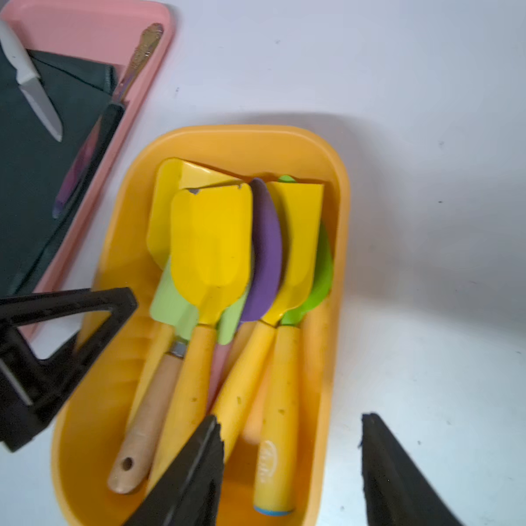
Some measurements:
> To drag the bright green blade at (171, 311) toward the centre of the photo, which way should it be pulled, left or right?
Right
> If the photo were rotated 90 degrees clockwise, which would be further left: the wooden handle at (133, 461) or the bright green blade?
The wooden handle
